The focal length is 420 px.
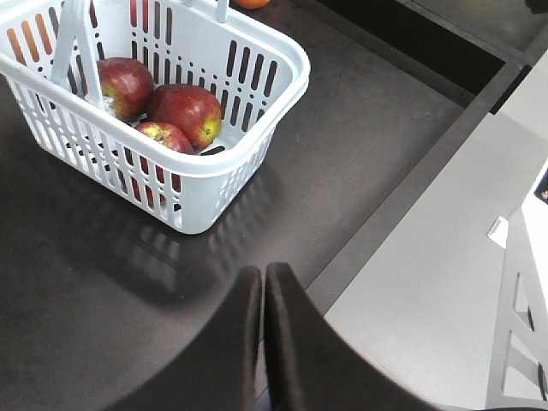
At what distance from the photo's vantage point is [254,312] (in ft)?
0.29

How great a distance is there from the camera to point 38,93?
1.124ft

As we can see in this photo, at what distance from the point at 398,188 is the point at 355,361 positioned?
39.1cm

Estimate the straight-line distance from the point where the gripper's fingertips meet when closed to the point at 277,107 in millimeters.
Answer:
272

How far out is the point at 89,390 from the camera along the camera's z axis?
0.35m

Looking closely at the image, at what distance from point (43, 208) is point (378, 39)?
58.1 centimetres

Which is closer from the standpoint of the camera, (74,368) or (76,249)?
(74,368)

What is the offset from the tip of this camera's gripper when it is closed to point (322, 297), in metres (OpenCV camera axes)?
(0.047, 0.062, 0.241)

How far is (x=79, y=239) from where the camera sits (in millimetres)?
428

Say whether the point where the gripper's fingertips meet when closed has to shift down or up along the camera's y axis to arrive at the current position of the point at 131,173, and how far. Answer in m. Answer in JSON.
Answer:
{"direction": "up", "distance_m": 0.044}

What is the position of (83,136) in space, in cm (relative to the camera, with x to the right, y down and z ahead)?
(-16.7, -4.8, 38.8)

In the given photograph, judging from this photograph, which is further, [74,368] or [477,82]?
[477,82]

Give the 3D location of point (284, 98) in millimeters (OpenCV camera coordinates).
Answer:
(16, -82, 381)

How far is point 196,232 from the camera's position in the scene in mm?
442

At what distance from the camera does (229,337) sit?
0.261 ft

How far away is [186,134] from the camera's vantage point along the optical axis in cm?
46.4

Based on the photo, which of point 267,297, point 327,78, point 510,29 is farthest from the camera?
point 510,29

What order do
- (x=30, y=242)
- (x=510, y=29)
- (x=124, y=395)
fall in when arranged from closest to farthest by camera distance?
(x=124, y=395)
(x=30, y=242)
(x=510, y=29)

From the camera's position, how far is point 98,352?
0.37 m

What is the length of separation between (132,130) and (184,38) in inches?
7.66

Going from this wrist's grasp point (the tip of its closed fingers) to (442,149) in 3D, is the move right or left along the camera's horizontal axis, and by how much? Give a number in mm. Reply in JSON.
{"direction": "right", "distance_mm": 199}

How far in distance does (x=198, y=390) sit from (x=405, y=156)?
0.55m

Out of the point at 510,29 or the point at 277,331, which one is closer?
the point at 277,331

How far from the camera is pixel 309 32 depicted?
2.341 ft

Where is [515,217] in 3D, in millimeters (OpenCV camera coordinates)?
(263, 31, 457)

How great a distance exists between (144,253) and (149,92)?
7.46 inches

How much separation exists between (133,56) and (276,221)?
273 mm
